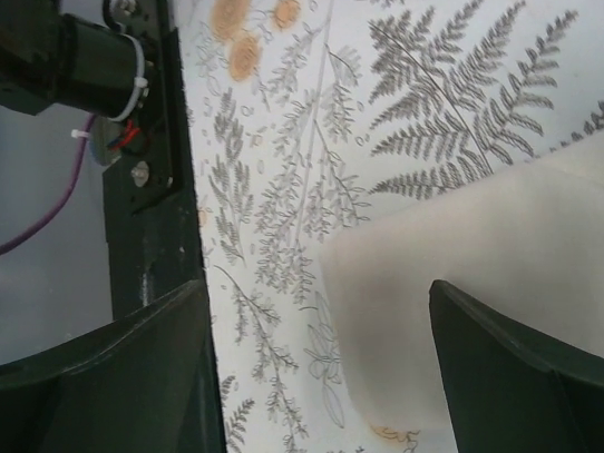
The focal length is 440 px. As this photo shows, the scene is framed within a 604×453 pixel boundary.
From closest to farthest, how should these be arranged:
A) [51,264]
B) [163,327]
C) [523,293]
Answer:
[163,327]
[523,293]
[51,264]

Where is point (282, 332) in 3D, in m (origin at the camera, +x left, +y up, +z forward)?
(0.010, -0.056, 0.230)

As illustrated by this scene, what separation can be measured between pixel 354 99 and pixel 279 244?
85 mm

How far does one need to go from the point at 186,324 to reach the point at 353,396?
0.103 m

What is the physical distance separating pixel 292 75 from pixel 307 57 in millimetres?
13

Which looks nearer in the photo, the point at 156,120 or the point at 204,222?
the point at 204,222

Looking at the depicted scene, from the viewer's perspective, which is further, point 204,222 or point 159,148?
point 159,148

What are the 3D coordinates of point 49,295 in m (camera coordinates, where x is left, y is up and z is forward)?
(0.258, -0.071, 0.454)

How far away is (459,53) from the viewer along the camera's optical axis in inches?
7.00

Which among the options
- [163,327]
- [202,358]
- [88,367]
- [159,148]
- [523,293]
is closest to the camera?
[88,367]

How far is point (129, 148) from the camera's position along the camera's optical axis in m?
0.348

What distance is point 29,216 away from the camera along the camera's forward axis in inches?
20.36

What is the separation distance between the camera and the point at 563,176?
0.139 meters

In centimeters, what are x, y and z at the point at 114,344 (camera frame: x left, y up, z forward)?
(3.8, -2.4, 9.1)

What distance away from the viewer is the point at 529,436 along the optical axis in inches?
2.95

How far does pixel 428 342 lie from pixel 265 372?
0.103 meters

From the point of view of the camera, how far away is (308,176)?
22.8 centimetres

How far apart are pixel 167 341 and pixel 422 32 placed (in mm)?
164

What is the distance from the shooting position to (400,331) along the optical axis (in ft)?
0.578

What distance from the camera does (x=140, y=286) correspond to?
1.088 ft

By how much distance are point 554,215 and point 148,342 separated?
12.7 centimetres

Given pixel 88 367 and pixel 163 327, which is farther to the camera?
pixel 163 327

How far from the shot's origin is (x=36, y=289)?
1.584ft
